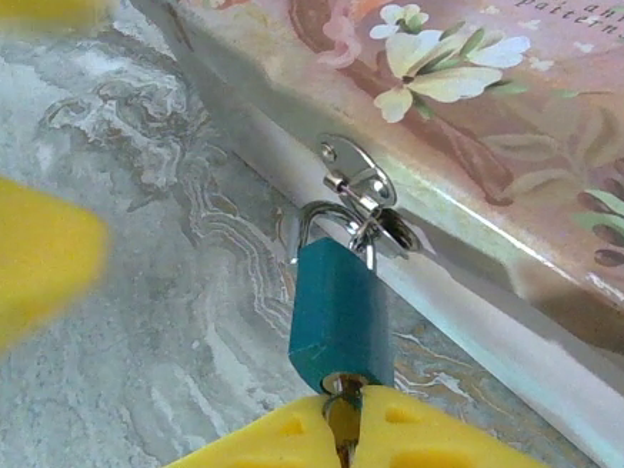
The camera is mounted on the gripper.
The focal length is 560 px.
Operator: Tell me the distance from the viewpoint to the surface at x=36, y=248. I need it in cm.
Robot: ~10.4 cm
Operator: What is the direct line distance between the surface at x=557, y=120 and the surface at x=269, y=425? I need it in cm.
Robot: ~6.8 cm
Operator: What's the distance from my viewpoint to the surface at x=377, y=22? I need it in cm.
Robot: ~12.0 cm
